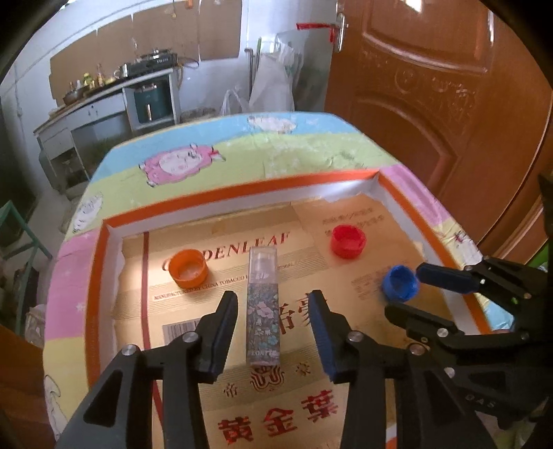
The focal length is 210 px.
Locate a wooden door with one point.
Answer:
(449,104)

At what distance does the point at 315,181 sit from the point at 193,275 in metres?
0.144

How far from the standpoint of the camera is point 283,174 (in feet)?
0.833

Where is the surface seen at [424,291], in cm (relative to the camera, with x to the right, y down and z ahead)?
(13.7, 4.6, 15.4)

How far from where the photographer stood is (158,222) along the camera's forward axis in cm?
17.8

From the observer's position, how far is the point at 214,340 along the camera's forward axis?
3.08 inches

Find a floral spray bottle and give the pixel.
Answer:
(263, 307)

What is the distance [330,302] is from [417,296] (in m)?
0.085

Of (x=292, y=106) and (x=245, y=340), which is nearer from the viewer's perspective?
(x=245, y=340)

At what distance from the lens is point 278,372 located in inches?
4.62

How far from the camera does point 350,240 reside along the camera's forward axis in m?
0.178

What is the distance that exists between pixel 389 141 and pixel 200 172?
0.617m

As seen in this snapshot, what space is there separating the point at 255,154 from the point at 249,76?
172.6 centimetres

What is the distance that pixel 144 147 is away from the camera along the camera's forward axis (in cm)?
31.1

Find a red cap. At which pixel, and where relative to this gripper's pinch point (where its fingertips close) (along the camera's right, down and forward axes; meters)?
(348, 241), offset (0.065, -0.035, 0.048)

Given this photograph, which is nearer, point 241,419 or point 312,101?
point 241,419

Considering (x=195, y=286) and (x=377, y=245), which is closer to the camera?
(x=195, y=286)

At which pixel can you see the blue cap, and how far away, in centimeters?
(400, 283), 15.2 centimeters

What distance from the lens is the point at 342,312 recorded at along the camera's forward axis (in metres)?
0.142

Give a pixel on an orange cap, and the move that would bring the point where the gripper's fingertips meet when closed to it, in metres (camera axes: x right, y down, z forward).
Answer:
(189, 263), offset (-0.067, -0.017, 0.028)

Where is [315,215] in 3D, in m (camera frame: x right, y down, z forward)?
(0.040, -0.025, 0.204)

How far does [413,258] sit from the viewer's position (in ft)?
0.566
